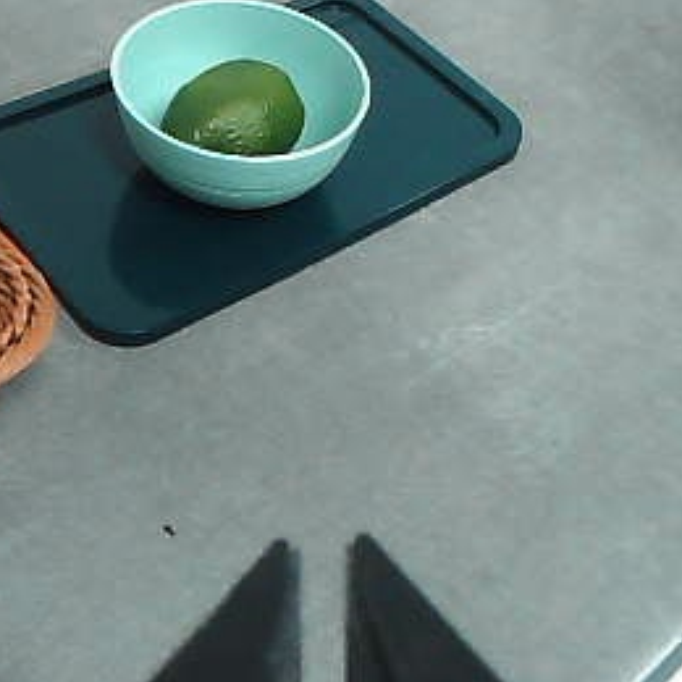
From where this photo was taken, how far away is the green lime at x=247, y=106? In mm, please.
Around 561 mm
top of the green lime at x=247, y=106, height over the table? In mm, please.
Around 45 mm
